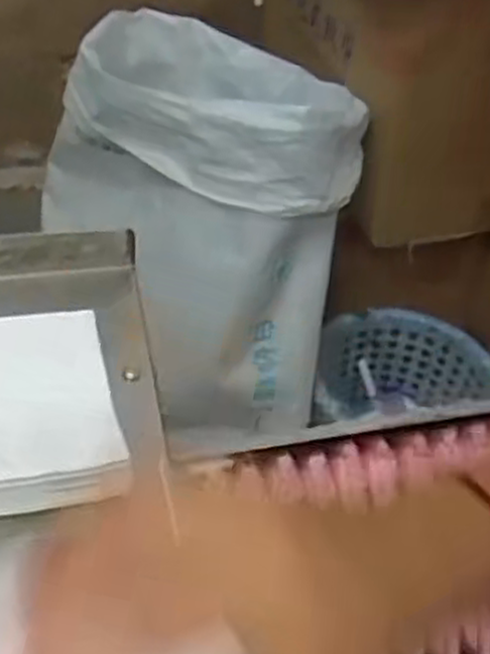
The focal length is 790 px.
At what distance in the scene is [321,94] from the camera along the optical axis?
1071mm

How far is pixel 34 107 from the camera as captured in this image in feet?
5.339

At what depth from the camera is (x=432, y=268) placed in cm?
120.8

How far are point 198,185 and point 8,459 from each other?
21.18 inches

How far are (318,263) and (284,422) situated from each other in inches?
8.36

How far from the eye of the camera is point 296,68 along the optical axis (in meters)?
1.052

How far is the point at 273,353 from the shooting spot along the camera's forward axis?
0.963 meters

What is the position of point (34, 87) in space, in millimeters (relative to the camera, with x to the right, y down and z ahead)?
(-439, -498, 1592)

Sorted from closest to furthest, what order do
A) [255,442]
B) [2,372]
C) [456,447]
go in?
[2,372] → [456,447] → [255,442]

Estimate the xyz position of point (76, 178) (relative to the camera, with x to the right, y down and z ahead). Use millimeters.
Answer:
(-223, -196, 1023)

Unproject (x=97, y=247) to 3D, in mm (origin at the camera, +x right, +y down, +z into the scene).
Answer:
(-88, -47, 465)

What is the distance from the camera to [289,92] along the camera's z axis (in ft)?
3.591

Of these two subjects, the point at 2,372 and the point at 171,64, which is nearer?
the point at 2,372

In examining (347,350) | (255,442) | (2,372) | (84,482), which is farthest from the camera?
(347,350)

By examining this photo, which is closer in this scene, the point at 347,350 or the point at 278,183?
the point at 278,183

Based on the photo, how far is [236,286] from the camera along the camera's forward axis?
88.4cm

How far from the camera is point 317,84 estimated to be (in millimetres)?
1050

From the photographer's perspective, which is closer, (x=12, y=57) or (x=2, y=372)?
(x=2, y=372)

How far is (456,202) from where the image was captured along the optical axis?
1.046m

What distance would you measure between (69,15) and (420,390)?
37.83 inches

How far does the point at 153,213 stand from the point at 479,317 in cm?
61.9

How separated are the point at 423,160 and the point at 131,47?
43.0 cm

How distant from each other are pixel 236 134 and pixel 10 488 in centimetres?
52.4
